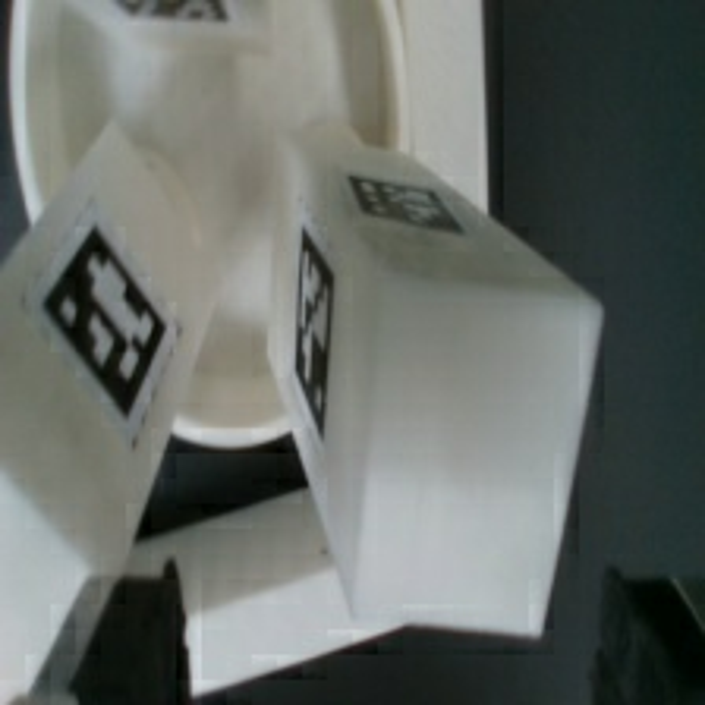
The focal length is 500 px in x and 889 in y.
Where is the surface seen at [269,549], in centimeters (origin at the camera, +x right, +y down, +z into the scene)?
(-3.2, 4.1, 17.8)

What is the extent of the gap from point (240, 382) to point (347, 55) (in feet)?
0.22

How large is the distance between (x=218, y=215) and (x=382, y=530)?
99mm

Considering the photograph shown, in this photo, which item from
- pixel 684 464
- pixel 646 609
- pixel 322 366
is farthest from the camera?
pixel 684 464

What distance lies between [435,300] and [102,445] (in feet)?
0.21

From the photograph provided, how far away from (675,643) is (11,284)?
4.44 inches

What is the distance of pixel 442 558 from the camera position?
84 millimetres

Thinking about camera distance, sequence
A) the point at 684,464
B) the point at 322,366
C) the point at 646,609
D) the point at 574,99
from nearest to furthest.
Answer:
the point at 646,609 < the point at 322,366 < the point at 574,99 < the point at 684,464

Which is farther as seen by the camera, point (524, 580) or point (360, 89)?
point (360, 89)

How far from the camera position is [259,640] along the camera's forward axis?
17.1 centimetres

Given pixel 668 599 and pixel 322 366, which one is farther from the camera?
pixel 322 366

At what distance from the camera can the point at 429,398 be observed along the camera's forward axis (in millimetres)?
77

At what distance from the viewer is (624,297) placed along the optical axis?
19.2 cm

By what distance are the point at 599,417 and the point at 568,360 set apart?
14.2 centimetres

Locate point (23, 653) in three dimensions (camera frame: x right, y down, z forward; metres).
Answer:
(-0.059, 0.030, 0.087)

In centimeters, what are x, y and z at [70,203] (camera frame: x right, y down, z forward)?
(-6.1, -1.7, 10.6)

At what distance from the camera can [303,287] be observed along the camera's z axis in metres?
0.11

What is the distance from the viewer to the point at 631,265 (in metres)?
0.19

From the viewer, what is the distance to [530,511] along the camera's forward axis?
0.08 m

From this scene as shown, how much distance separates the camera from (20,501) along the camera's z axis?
3.13 inches

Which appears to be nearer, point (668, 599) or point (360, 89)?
point (668, 599)

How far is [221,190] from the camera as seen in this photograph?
15.6 centimetres
